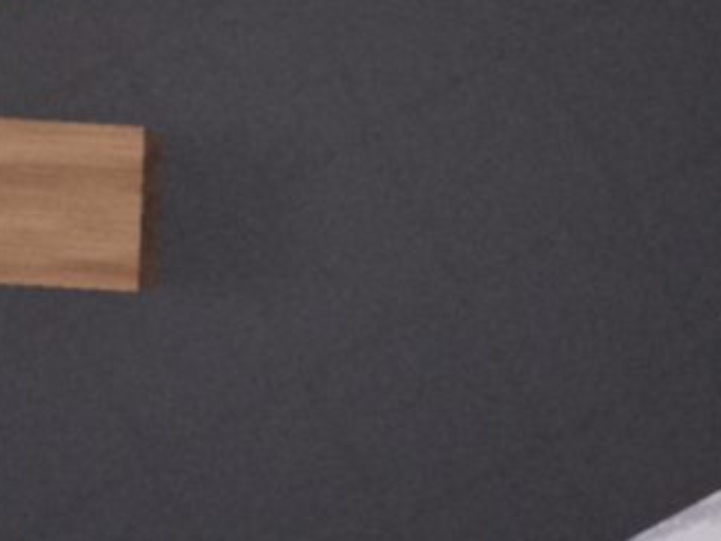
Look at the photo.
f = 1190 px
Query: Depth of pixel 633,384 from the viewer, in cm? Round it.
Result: 26 centimeters
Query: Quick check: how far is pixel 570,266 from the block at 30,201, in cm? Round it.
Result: 11 centimeters
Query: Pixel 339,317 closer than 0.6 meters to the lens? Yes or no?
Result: yes
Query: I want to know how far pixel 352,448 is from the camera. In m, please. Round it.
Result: 0.26 meters
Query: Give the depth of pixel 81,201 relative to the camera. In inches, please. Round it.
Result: 9 inches
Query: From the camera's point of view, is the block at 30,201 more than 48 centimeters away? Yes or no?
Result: no
